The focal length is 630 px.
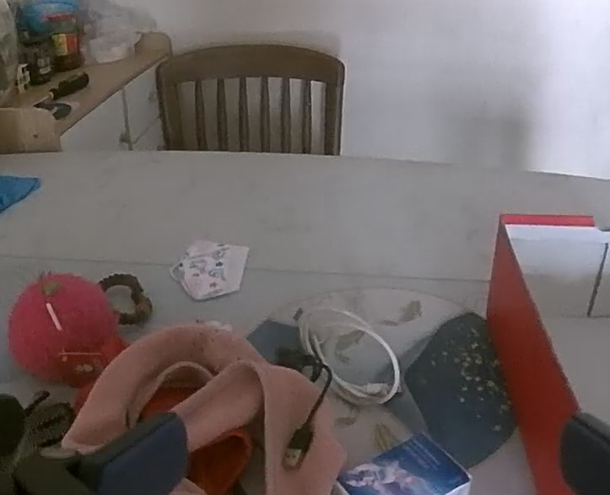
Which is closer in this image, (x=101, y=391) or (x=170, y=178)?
(x=101, y=391)

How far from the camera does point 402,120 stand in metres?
1.555

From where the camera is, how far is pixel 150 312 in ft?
1.944

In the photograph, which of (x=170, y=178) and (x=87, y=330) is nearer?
(x=87, y=330)

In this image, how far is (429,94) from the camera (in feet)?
4.969

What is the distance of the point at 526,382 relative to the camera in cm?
41.9

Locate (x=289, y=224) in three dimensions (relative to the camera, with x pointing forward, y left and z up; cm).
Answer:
(74.1, 1.8, 2.7)

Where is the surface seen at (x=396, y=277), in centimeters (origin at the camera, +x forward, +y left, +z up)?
(63.6, -9.3, -3.0)

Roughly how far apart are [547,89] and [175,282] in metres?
1.178

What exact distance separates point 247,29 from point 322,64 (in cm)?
23.1

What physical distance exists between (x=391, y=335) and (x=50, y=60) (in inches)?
44.35

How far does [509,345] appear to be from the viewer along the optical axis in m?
0.480

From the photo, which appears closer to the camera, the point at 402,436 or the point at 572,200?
the point at 402,436

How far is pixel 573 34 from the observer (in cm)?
138.3

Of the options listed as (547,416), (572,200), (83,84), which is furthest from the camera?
(83,84)

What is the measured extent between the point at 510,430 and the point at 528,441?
0.095ft

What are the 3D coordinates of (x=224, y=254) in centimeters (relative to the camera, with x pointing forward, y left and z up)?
(68.2, 8.8, -0.7)

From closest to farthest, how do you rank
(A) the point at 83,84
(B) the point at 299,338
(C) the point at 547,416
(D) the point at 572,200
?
(C) the point at 547,416 < (B) the point at 299,338 < (D) the point at 572,200 < (A) the point at 83,84

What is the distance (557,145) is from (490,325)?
3.761ft

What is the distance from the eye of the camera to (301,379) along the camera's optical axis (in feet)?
1.450

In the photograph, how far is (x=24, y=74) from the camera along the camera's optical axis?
125.1 cm

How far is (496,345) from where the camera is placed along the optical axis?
1.699 ft

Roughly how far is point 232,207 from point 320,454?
0.444 metres
